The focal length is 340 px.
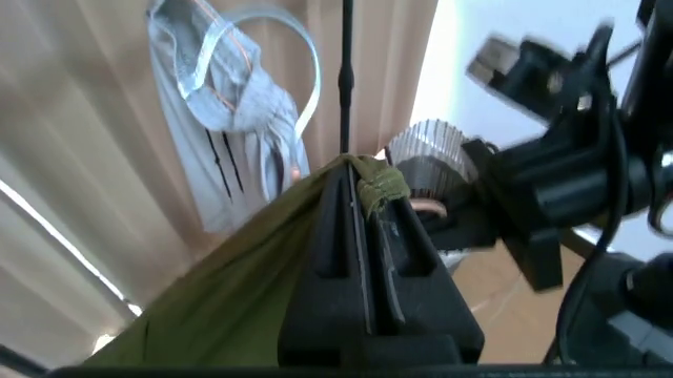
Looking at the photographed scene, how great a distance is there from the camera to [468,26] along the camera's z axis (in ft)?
4.054

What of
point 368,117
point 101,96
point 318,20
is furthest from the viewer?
point 368,117

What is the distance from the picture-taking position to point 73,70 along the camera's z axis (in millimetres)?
558

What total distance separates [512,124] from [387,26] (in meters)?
0.646

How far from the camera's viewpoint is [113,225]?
2.541 ft

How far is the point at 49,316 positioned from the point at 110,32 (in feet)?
2.228

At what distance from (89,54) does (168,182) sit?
32.2 centimetres

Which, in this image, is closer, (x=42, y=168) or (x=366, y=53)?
(x=42, y=168)

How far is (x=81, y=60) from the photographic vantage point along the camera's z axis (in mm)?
558

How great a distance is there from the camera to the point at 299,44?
858 mm

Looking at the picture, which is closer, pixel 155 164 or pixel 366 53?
pixel 155 164

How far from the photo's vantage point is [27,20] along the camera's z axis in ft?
1.607

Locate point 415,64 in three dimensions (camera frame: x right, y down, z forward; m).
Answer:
(0.306, -0.459, 1.278)

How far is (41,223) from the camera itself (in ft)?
2.151

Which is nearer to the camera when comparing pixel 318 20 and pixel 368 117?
pixel 318 20

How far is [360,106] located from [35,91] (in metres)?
0.869

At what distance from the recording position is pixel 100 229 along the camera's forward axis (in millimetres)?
756

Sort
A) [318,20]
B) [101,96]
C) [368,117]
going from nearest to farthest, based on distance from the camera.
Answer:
1. [101,96]
2. [318,20]
3. [368,117]

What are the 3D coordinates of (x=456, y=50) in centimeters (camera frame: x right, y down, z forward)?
(47.0, -52.2, 130.9)

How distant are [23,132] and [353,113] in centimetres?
86.4

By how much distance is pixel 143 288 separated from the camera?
954 millimetres

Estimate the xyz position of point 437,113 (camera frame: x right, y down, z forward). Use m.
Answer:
(0.473, -0.335, 1.560)

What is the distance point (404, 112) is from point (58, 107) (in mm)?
1148
